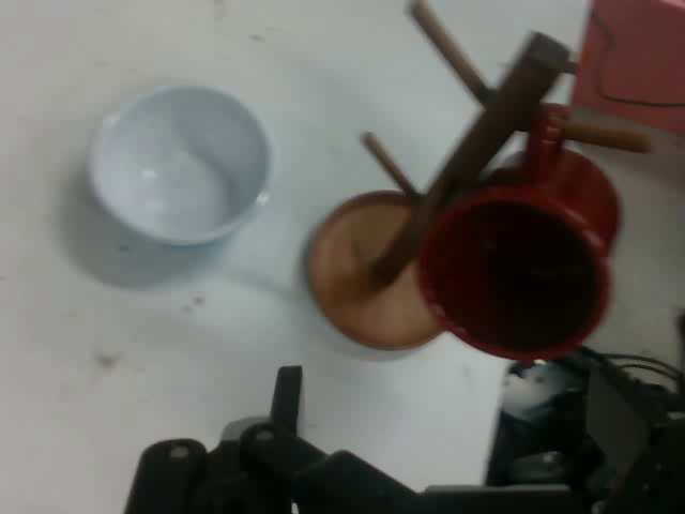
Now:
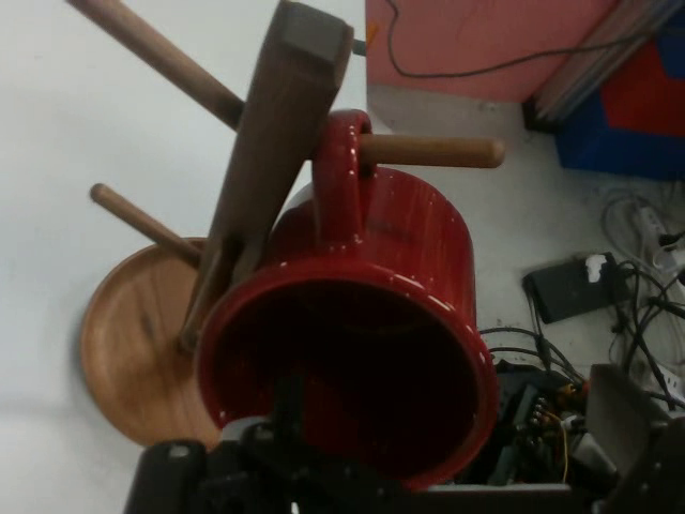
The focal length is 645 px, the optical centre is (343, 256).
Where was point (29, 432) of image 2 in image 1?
[266, 300]
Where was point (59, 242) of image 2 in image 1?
[308, 177]
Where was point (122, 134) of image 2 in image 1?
[365, 107]
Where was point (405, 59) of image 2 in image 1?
[608, 83]
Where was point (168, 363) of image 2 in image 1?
[366, 279]
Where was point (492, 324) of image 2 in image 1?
[638, 352]
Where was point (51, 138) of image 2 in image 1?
[316, 101]
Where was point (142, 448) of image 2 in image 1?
[337, 333]
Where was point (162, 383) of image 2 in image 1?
[359, 292]
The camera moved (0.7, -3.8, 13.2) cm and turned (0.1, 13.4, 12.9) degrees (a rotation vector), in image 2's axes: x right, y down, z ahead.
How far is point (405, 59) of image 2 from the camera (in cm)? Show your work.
Match in image 1: (608, 83)
Lens distortion: small
With the camera's turn undone = (608, 83) rotated by (-0.1, -13.4, -12.9) degrees = (404, 59)
Parallax in x = 404 - 405 = -1 px, too small to triangulate
Depth ≈ 125.6 cm
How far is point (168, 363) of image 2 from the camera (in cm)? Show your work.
Match in image 1: (366, 279)
Lens distortion: small
With the camera's turn undone = (366, 279) rotated by (-0.1, -13.4, -12.9) degrees = (220, 292)
Parallax in y = 292 - 363 = -71 px
Pixels from centre = 292 - 256 = 36 px
Depth = (focal length × move down - pixels from centre × move ahead) / parallax = (645 × (-3.8) - 36 × 13.2) / (-71) = (-2451 - 475.2) / (-71) = -2926.2 / (-71) = 41.2 cm
